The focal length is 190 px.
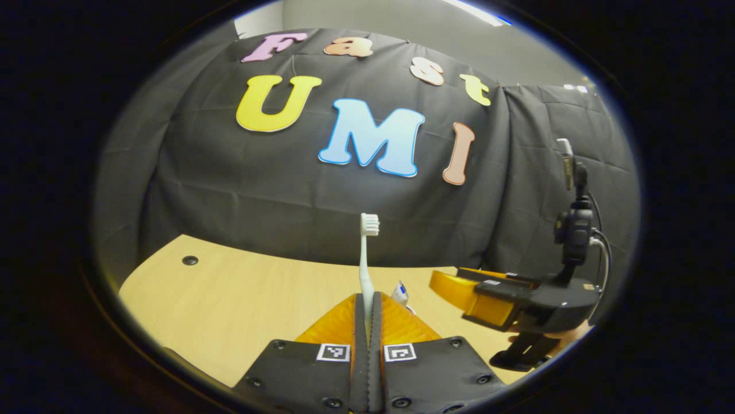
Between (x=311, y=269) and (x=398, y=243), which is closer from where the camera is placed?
(x=311, y=269)

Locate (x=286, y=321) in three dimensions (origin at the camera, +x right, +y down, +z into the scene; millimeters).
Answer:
(-178, 281, 312)

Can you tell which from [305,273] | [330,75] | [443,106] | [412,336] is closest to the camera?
[412,336]

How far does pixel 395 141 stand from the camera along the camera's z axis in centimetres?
73.3

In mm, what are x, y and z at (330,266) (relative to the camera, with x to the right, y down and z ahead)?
(-127, 230, 628)

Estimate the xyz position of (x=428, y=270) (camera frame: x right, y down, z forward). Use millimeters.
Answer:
(278, 300, 736)

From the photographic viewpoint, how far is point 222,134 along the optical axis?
53.2cm

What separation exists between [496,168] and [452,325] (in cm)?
98.7

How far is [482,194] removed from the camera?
0.879 meters

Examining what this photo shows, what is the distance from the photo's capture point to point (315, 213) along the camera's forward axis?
28.11 inches

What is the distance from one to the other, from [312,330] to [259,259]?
582 millimetres

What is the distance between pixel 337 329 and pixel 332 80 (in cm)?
93.3

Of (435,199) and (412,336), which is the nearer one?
(412,336)

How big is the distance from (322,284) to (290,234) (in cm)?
30.0

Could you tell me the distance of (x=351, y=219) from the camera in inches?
29.46

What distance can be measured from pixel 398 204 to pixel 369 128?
390 mm

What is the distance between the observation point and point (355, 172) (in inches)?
28.49

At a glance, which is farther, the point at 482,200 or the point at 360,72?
the point at 482,200

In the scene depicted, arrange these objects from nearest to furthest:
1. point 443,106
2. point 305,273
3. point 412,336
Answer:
1. point 412,336
2. point 305,273
3. point 443,106

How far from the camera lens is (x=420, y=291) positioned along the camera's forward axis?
0.553 m

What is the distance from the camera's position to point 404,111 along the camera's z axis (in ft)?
2.352

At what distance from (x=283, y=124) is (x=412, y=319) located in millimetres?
795

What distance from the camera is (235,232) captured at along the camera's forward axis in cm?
62.4
